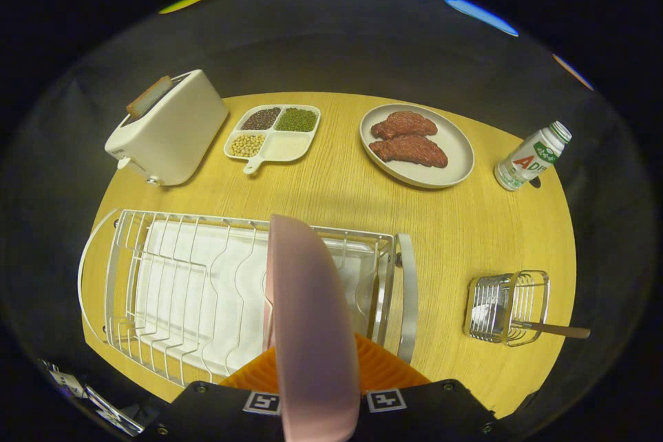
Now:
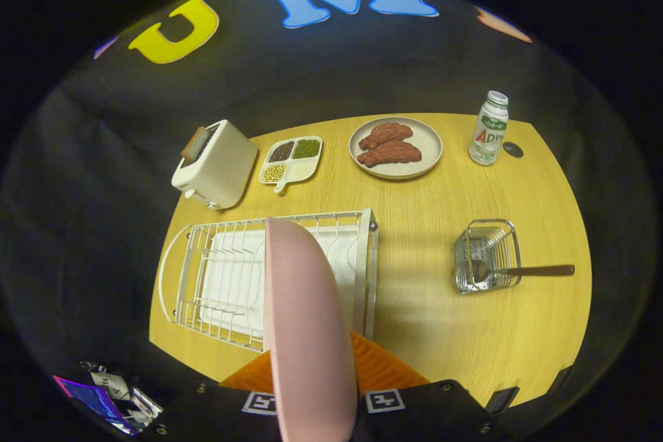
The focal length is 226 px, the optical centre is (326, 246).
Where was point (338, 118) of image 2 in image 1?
[345, 92]
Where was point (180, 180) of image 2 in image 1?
[116, 142]
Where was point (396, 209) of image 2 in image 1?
[411, 224]
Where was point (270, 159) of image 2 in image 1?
[243, 126]
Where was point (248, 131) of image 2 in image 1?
[223, 89]
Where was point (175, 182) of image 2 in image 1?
[109, 146]
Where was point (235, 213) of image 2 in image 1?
[183, 194]
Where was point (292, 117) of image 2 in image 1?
[286, 79]
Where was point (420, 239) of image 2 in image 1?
[436, 270]
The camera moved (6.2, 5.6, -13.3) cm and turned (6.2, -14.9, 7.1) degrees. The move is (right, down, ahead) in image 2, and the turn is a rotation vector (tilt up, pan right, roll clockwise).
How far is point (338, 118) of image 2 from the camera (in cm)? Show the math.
Same point in image 1: (345, 92)
Lens distortion: too large to triangulate
Estimated depth ≈ 54.8 cm
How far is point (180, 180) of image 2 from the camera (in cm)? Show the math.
Same point in image 1: (116, 142)
Lens distortion: too large to triangulate
Estimated depth ≈ 39.9 cm
